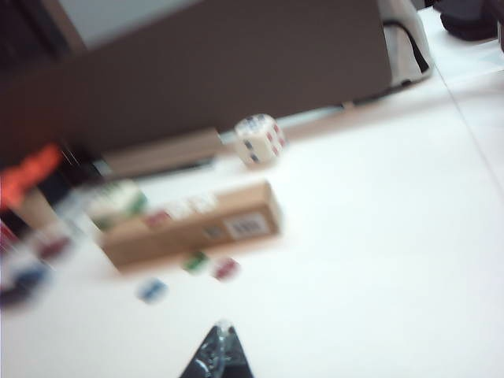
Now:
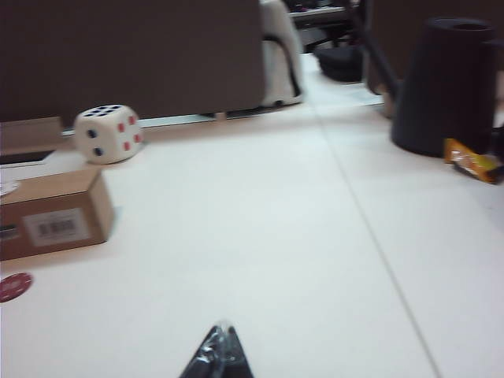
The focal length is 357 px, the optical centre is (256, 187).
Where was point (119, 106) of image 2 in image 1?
[262, 116]
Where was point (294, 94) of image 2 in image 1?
[421, 71]
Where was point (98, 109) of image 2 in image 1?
[248, 122]
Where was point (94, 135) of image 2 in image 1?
[250, 146]
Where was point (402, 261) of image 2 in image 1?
out of view
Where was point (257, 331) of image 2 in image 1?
[413, 305]
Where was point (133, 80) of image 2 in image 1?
[269, 88]
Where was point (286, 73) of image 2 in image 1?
[410, 53]
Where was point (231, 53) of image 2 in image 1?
[354, 47]
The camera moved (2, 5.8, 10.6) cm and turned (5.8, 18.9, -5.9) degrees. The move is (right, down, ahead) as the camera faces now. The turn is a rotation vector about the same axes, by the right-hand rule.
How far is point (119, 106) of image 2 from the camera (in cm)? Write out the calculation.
In image 1: (262, 116)
Lens distortion: small
Corrected for the turn = (262, 116) rotated by (-5.8, -18.9, 5.9) degrees = (147, 146)
Shift in y = 146 − 106 = 40 px
Pixels from centre = 146 − 187 = -41 px
Depth = (focal length × move down − pixels from centre × move ahead) ÷ shift = (357 × 5.8 − (-41) × 10.6) ÷ 40 = (2070.6 − (-434.6)) ÷ 40 = 2505.2 ÷ 40 = 62.6 cm
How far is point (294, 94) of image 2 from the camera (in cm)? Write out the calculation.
In image 1: (421, 71)
Lens distortion: small
Corrected for the turn = (421, 71) rotated by (-5.8, -18.9, 5.9) degrees = (299, 128)
Shift in y = 128 − 94 = 34 px
Pixels from centre = 128 − 187 = -59 px
Depth = (focal length × move down − pixels from centre × move ahead) ÷ shift = (357 × 5.8 − (-59) × 10.6) ÷ 34 = (2070.6 − (-625.4)) ÷ 34 = 2696 ÷ 34 = 79.3 cm
